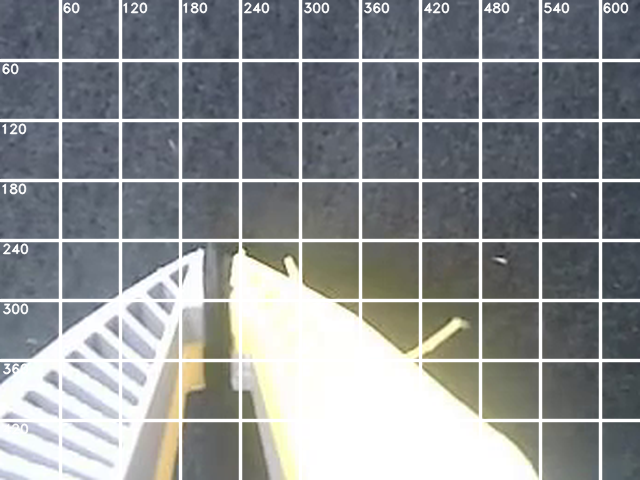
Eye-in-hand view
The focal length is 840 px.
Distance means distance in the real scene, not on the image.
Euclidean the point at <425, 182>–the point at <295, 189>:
1.9 centimeters.
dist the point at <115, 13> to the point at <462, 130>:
5.4 centimeters.
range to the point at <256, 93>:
12.3 centimeters.
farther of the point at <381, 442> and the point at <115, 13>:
The point at <115, 13>.
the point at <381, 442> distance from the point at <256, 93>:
5.7 centimeters.
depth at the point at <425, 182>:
12.2 centimeters.
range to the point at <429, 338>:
12.4 centimeters.
